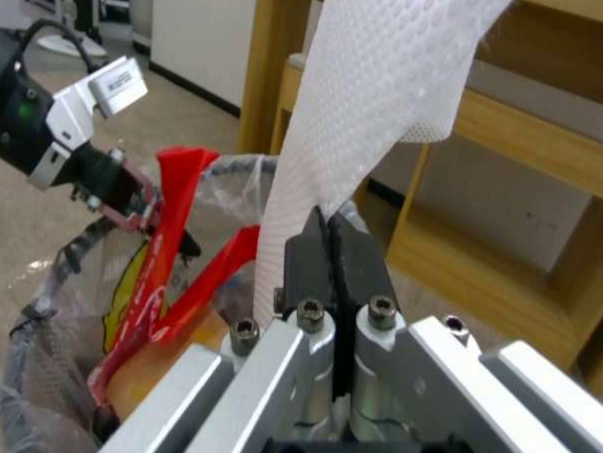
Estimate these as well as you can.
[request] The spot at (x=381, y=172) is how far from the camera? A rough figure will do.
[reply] about 155 cm
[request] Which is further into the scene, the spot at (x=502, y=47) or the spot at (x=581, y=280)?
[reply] the spot at (x=502, y=47)
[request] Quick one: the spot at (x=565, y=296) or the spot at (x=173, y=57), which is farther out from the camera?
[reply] the spot at (x=173, y=57)
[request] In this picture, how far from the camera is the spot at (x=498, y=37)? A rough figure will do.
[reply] about 120 cm
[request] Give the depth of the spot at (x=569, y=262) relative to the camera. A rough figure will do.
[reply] about 114 cm
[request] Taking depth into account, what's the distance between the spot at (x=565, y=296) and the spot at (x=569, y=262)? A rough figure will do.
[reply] about 12 cm
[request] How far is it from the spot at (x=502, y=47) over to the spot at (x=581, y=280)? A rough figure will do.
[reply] about 66 cm
